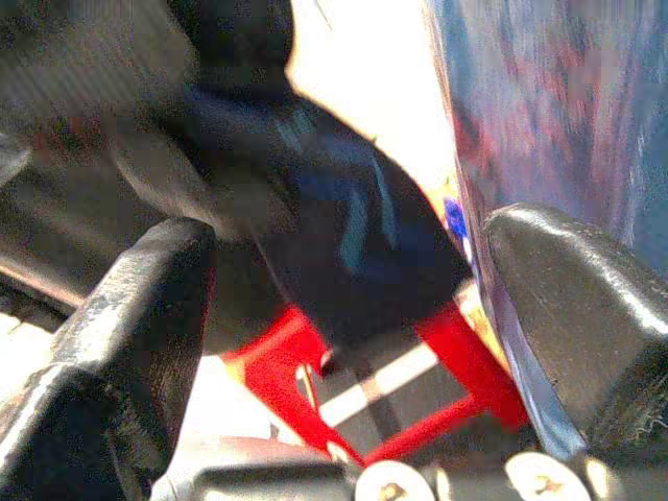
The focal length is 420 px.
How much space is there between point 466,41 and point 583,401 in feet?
1.026

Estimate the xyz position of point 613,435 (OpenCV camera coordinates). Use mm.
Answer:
(43, 29, 65)

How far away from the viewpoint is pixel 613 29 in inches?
6.54

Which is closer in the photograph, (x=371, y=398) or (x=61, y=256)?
(x=61, y=256)

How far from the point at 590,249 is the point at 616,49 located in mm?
144

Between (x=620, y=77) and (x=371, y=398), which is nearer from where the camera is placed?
(x=620, y=77)

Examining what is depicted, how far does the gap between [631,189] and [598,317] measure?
0.159m

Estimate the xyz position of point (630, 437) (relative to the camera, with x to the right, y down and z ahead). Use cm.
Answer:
(4.4, 2.9, 6.3)

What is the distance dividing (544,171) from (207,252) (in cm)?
24.5

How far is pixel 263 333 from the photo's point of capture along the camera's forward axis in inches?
18.59

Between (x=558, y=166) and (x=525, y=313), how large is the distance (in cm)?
19.7

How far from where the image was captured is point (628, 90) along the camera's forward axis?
170mm

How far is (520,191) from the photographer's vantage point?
31.1 cm

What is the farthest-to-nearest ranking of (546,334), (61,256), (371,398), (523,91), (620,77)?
(371,398), (61,256), (523,91), (620,77), (546,334)

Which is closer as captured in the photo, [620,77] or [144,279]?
[144,279]

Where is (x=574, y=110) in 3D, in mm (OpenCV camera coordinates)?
(122, -69, 213)

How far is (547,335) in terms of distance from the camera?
0.080 m

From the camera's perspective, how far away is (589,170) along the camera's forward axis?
0.219 meters

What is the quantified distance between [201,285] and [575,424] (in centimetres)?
7.2

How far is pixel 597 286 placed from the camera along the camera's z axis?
0.217 feet

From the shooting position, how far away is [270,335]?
18.90 inches

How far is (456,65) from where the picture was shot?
13.70 inches

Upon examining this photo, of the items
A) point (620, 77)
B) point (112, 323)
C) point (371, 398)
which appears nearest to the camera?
point (112, 323)
